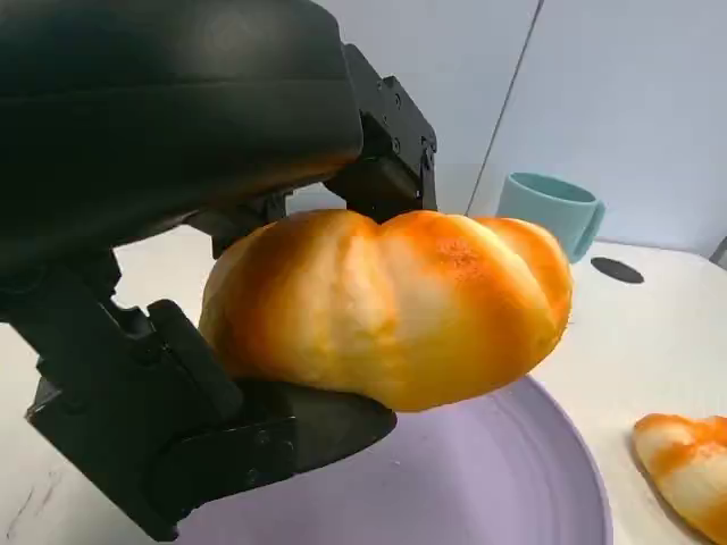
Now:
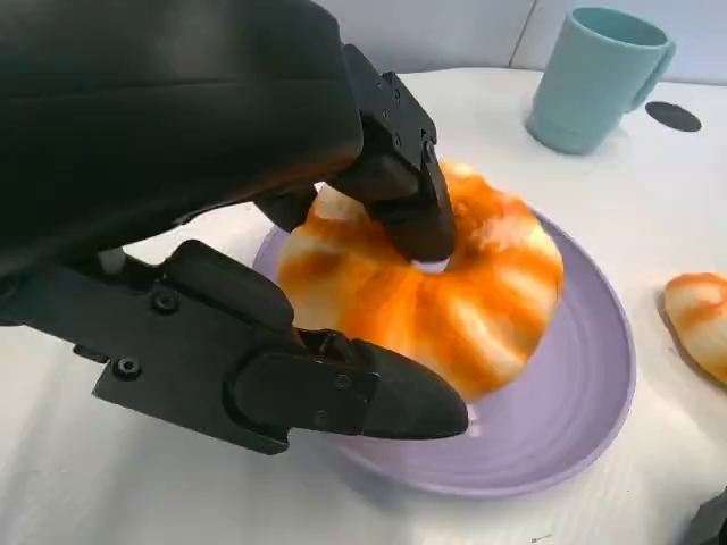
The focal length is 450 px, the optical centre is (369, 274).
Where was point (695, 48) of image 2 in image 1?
[625, 215]
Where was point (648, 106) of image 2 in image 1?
[592, 260]
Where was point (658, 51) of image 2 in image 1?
[589, 207]
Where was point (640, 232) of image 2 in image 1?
[599, 372]
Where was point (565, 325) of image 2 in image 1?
[527, 467]
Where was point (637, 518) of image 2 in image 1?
out of view
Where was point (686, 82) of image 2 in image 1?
[623, 243]
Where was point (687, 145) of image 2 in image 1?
[634, 296]
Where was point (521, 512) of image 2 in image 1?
out of view
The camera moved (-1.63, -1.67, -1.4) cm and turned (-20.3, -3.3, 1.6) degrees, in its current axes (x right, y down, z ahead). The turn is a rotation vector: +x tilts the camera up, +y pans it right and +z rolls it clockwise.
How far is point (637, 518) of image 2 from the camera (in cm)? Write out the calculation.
In image 1: out of view, so can't triangulate
Estimated depth ≈ 20.5 cm
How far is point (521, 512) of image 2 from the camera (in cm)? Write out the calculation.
In image 1: out of view, so can't triangulate
Estimated depth ≈ 19.9 cm
